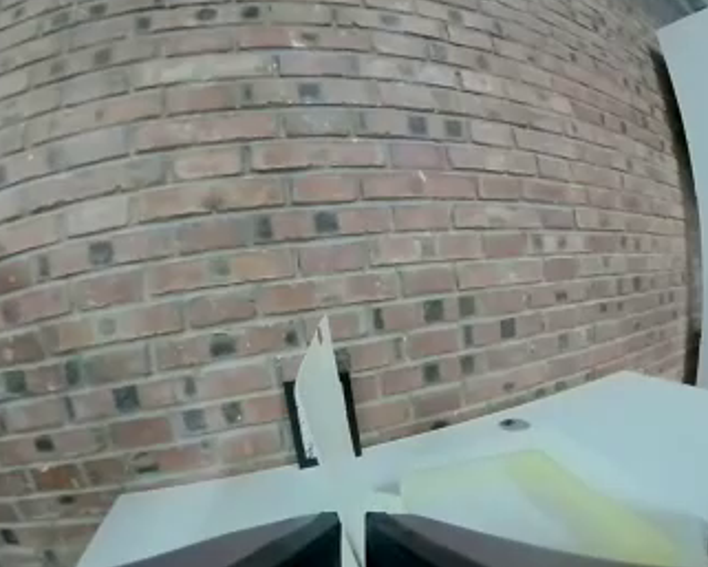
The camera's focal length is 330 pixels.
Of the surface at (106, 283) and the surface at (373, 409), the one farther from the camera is the surface at (373, 409).
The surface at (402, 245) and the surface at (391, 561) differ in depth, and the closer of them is the surface at (391, 561).
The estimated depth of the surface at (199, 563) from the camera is 5.6 cm.
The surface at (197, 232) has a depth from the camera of 50.2 cm.
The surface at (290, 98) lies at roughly 55.4 cm from the camera.
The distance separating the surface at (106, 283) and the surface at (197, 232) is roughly 16.5 cm.
